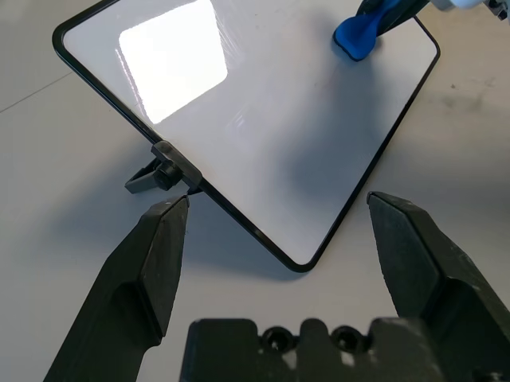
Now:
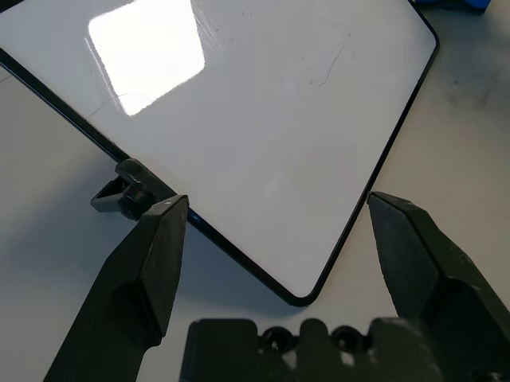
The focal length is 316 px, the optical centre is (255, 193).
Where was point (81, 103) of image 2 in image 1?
[127, 96]
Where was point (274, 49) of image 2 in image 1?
[283, 55]
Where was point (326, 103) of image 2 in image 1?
[328, 102]
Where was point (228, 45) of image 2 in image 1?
[244, 52]
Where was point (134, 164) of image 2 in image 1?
[166, 145]
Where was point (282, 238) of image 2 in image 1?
[286, 213]
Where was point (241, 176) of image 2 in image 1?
[252, 160]
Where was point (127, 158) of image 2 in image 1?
[161, 140]
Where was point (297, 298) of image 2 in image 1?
[298, 265]
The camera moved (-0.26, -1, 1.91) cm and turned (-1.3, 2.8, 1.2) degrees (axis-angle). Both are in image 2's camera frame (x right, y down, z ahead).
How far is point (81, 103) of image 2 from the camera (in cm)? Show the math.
Match in image 1: (127, 96)
Lens distortion: small
Corrected for the turn = (127, 96) rotated by (1.3, -2.8, -1.2) degrees = (105, 89)
Shift in x = 105 - 81 = 24 px
Pixels from centre = 105 - 255 = -150 px
Depth = (focal length × move right - pixels from centre × move ahead) / shift = (316 × (-0.26) - (-150) × 1.91) / 24 = (-82.16 - (-286.5)) / 24 = 204.34 / 24 = 8.5 cm
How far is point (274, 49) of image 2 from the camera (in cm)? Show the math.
Match in image 1: (283, 55)
Lens distortion: small
Corrected for the turn = (283, 55) rotated by (1.3, -2.8, -1.2) degrees = (265, 46)
Shift in x = 265 - 274 = -9 px, too small to triangulate
Estimated depth ≈ 11.9 cm
